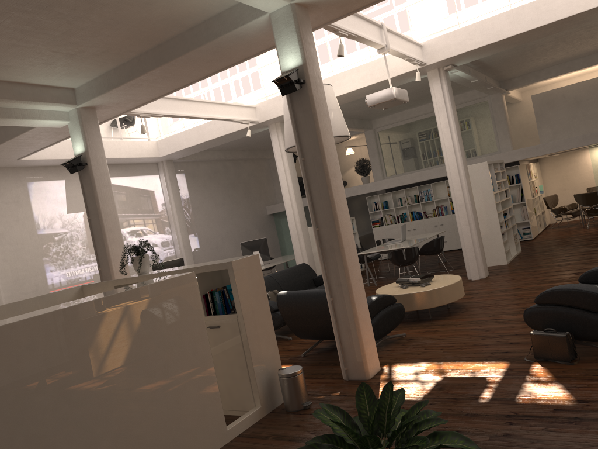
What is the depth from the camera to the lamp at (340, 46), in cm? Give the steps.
Edges: (339, 35), (339, 57)
True size across the line of sight ≈ 35.6 cm
Apparent size = 57 − 35 = 22 px
Focal length ≈ 520 px
Depth = focal length × true size / apparent size = 520 × 35.6 / 22 = 841.5 cm
